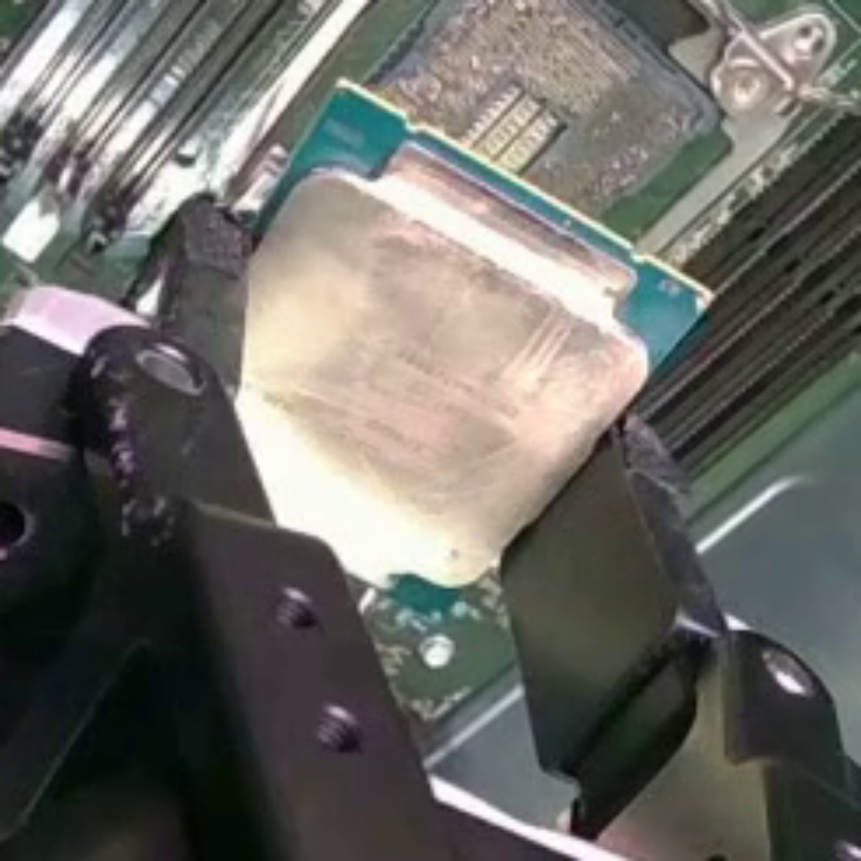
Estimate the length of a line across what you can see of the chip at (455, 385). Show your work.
Physical size ≈ 4.2 cm
Opposite edges: (248, 262), (582, 461)
Size in the image = √((582 − 248)² + (461 − 262)²) = 389 px
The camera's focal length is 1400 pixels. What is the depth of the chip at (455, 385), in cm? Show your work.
Depth = focal length × physical size ÷ size in the image = 1400 × 4.2 ÷ 389 = 15.1 cm
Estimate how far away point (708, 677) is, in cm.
11.9
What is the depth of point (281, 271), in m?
0.138
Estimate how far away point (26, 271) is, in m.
0.266
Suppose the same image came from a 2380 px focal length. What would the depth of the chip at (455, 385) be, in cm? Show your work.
Depth = focal length × physical size ÷ size in the image = 2380 × 4.2 ÷ 389 = 25.7 cm
